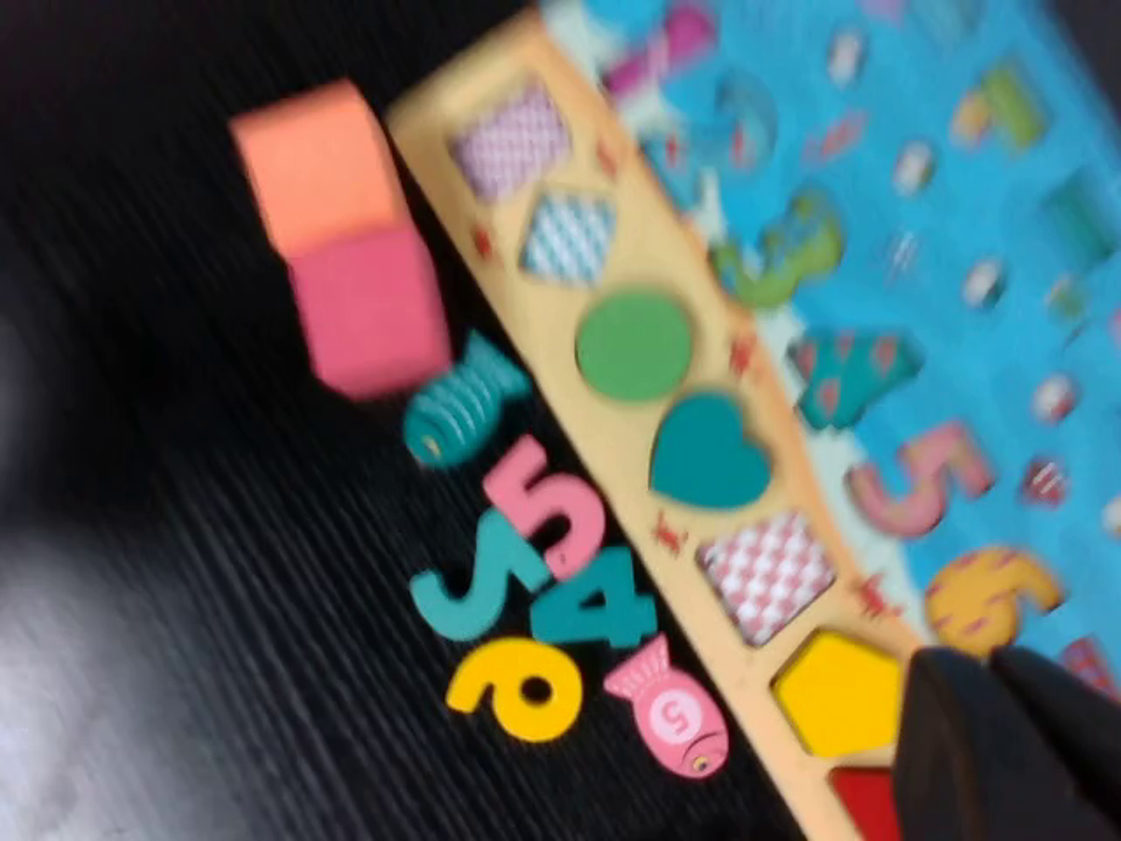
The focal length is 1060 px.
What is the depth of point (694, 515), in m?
0.330
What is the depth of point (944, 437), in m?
0.332
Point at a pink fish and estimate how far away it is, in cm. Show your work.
Pixel: (678, 719)
Edges: (631, 658), (716, 770)
Size in pixels = √((716 − 631)² + (770 − 658)²) = 141 px
Actual size ≈ 4.2 cm
Depth = focal length × actual size / size in pixels = 1060 × 4.2 / 141 = 31.6 cm
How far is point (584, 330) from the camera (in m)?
0.336
